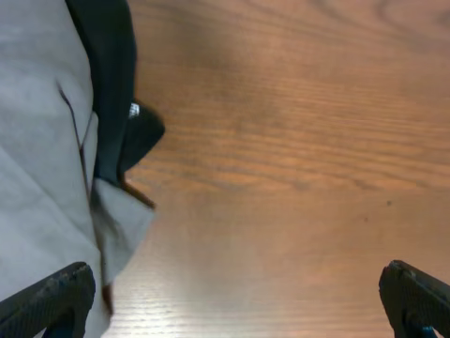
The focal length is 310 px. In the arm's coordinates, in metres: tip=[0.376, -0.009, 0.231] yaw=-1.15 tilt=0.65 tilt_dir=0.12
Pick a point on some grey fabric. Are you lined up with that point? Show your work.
Grey fabric: pixel (31, 219)
Where the gripper would land if lowered straight down: (187, 236)
Gap right in the image ≈ -0.128 m
Gap up in the image ≈ 0.017 m
Image right, in the arm's axes = (cos(yaw), sin(yaw)) = (cos(-1.15), sin(-1.15)) = (0.408, -0.913)
Image up, in the arm's axes = (-sin(yaw), cos(yaw)) = (0.913, 0.408)
Move = gap right · image right + gap up · image up = -0.128 · (0.408, -0.913) + 0.017 · (0.913, 0.408) = (-0.037, 0.124) m
Goal = tip + move = (0.376, -0.009) + (-0.037, 0.124) = (0.339, 0.115) m
Distance to move = √((-0.037)² + 0.124²) = 0.129 m
Lined up (within 0.02 m)? 0.129 ≥ 0.02, so no
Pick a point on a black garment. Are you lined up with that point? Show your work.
Black garment: pixel (128, 136)
Where the gripper would land if lowered straight down: (187, 236)
Gap right in the image ≈ -0.064 m
Gap up in the image ≈ 0.101 m
Image right, in the arm's axes = (cos(yaw), sin(yaw)) = (cos(-1.15), sin(-1.15)) = (0.408, -0.913)
Image up, in the arm's axes = (-sin(yaw), cos(yaw)) = (0.913, 0.408)
Move = gap right · image right + gap up · image up = -0.064 · (0.408, -0.913) + 0.101 · (0.913, 0.408) = (0.066, 0.100) m
Goal = tip + move = (0.376, -0.009) + (0.066, 0.100) = (0.442, 0.091) m
Distance to move = √(0.066² + 0.100²) = 0.120 m
Lined up (within 0.02 m)? 0.120 ≥ 0.02, so no
